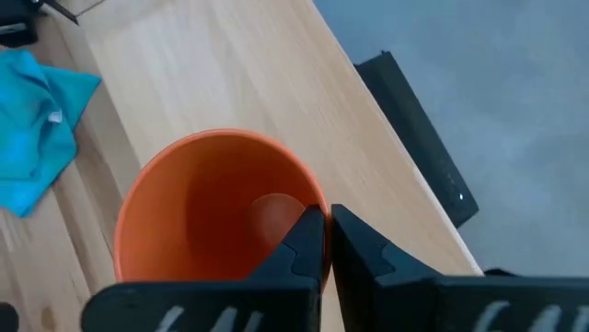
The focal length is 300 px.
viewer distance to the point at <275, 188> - 15.5 centimetres
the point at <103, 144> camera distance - 42.9 centimetres
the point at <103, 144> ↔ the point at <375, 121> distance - 39.4 centimetres
